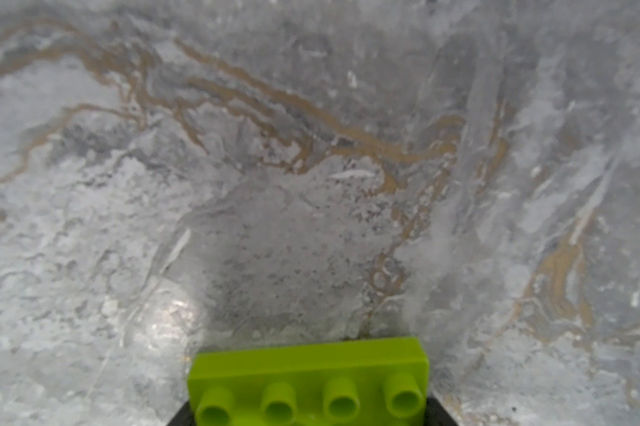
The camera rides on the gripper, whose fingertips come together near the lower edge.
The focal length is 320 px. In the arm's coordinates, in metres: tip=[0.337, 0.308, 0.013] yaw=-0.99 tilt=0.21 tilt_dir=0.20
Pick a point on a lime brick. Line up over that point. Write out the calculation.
Lime brick: pixel (308, 401)
Where the gripper would land: (316, 418)
Gap right in the picture ≈ -0.003 m
Gap up in the picture ≈ 0.013 m
Picture right, in the arm's axes = (cos(yaw), sin(yaw)) = (cos(-0.99), sin(-0.99)) = (0.549, -0.836)
Picture up, in the arm's axes = (-sin(yaw), cos(yaw)) = (0.836, 0.549)
Move = gap right * picture right + gap up * picture up = -0.003 * (0.549, -0.836) + 0.013 * (0.836, 0.549) = (0.009, 0.010) m
New position = tip + move = (0.337, 0.308) + (0.009, 0.010) = (0.346, 0.318) m
Distance to move = sqrt(0.009^2 + 0.010^2) = 0.013 m
Already lined up (within 0.02 m)? 0.013 < 0.02, so yes
